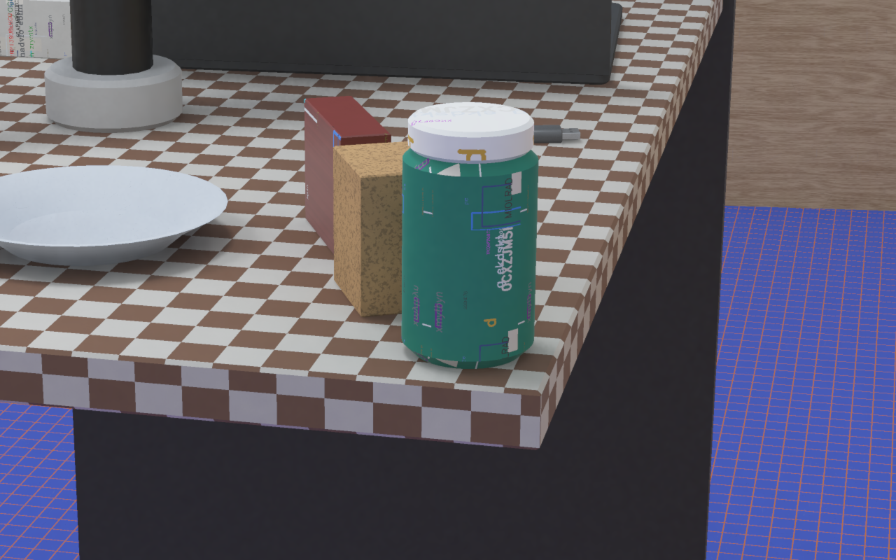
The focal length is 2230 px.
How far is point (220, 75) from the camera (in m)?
1.610
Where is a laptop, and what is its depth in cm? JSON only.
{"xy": [395, 38], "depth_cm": 159.2}
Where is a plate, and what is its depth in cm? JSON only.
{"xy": [101, 213], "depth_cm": 127.4}
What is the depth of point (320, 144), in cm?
122.7
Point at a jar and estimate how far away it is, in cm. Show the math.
Position in the image: (469, 234)
Edges: (467, 368), (471, 102)
Apparent size = sqrt((471 - 467)^2 + (368 - 102)^2) = 266 px
Actual size: about 12.7 cm
Distance from the camera = focal length * actual size / apparent size = 2230 * 12.7 / 266 = 106.5 cm
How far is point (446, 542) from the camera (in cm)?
220.9
